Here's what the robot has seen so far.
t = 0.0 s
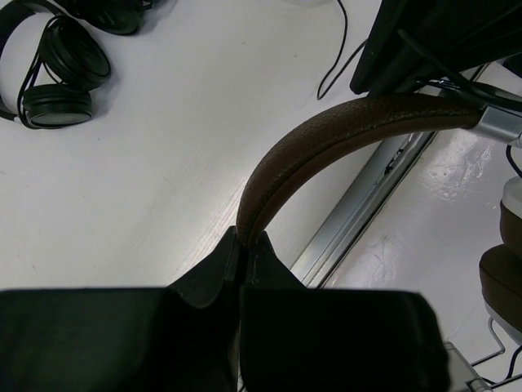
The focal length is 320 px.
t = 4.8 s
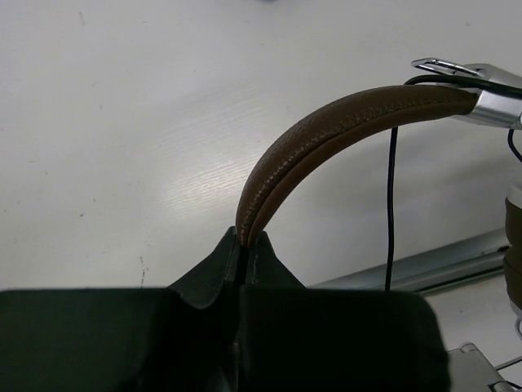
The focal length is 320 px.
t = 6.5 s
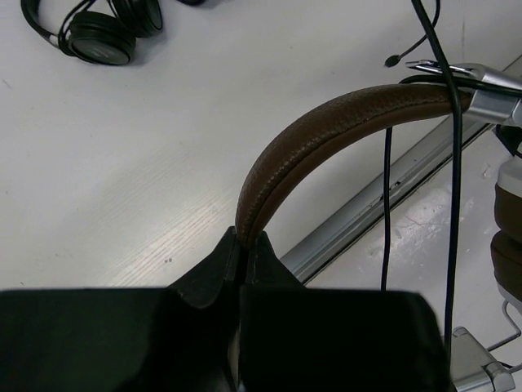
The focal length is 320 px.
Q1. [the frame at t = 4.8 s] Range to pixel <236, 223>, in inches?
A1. Approximately 4.7 in.

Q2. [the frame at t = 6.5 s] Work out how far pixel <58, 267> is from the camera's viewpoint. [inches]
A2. Approximately 14.8 in.

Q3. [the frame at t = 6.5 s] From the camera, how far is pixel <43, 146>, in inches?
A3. Approximately 15.1 in.

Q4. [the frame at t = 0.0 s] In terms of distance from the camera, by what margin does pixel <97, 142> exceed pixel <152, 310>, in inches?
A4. Approximately 14.3 in.

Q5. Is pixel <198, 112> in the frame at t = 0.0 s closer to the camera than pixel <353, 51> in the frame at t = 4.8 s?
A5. No.

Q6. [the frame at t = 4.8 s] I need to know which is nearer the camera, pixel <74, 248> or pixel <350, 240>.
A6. Pixel <350, 240>.

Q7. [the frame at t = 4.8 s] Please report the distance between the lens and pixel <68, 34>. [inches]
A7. Approximately 14.5 in.

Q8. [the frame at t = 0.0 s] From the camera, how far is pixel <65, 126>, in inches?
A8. Approximately 15.5 in.

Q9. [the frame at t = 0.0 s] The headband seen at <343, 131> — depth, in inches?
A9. Approximately 4.2 in.

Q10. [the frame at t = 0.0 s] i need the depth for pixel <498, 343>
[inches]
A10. Approximately 13.9 in.

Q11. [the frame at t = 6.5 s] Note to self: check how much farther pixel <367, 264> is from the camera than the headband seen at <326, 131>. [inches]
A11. Approximately 11.0 in.

